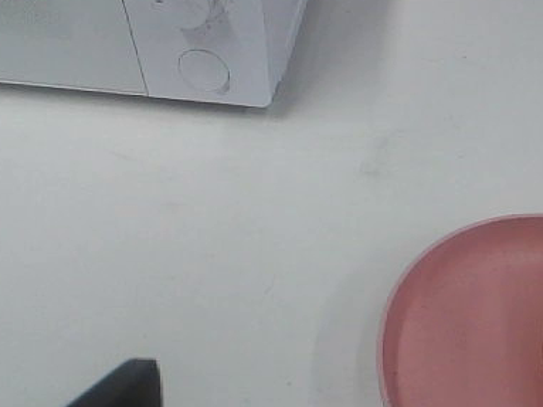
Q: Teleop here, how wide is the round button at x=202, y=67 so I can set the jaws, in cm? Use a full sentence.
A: To grasp the round button at x=202, y=67, the gripper must open about 3.5 cm.
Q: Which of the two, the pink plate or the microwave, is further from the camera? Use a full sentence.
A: Comparing the microwave and the pink plate, the more distant object is the microwave.
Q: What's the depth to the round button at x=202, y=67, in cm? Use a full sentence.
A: The depth of the round button at x=202, y=67 is 50.1 cm.
